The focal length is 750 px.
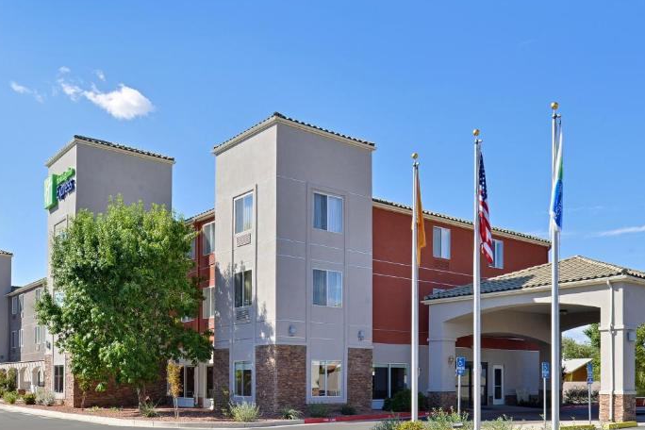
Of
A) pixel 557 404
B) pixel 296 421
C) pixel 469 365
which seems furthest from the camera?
pixel 469 365

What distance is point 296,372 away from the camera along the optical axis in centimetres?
3012

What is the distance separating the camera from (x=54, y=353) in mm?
42843

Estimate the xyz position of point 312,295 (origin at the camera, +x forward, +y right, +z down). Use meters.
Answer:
(31.45, -0.42, 3.40)

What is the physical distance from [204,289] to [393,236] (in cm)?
981

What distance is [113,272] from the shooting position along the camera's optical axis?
31811 millimetres

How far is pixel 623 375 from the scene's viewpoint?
25554 millimetres

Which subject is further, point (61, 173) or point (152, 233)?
point (61, 173)

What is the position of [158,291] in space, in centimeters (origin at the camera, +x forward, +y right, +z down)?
(3278, -713, 336)

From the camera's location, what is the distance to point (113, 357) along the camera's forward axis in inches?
1240

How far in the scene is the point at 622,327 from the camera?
25762 mm

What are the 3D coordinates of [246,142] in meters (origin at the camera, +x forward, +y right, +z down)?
(33.03, -3.31, -3.14)

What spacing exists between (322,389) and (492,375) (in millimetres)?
13056

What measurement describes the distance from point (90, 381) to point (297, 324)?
427 inches

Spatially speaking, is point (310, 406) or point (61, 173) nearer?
point (310, 406)

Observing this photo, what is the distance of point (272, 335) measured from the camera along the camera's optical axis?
98.1ft

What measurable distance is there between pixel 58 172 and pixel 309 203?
54.2 feet

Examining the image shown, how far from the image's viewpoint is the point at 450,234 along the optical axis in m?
38.4

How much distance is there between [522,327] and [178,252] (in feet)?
57.1

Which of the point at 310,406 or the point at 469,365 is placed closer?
the point at 310,406

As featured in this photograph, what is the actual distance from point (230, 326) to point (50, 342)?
15652mm

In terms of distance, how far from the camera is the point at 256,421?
88.8 ft

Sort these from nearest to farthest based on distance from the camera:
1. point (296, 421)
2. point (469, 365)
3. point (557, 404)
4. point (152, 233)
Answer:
point (557, 404)
point (296, 421)
point (152, 233)
point (469, 365)
